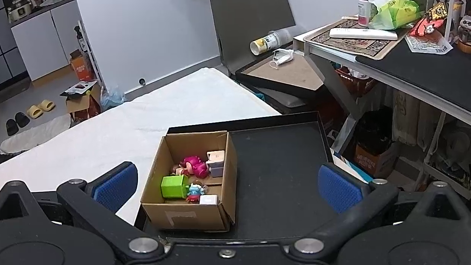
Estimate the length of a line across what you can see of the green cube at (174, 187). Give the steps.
Real size ≈ 5.8 cm
Edge pixels: (161, 187), (188, 187)
Apparent size = 188 - 161 = 27 px
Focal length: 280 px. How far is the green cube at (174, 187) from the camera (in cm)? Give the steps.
Distance = focal length * real size / apparent size = 280 * 5.8 / 27 = 60.1 cm
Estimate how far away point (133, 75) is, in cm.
197.0
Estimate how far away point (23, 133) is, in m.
1.82
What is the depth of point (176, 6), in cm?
193.6
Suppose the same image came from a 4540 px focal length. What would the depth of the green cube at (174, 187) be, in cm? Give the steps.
Distance = focal length * real size / apparent size = 4540 * 5.8 / 27 = 975.3 cm
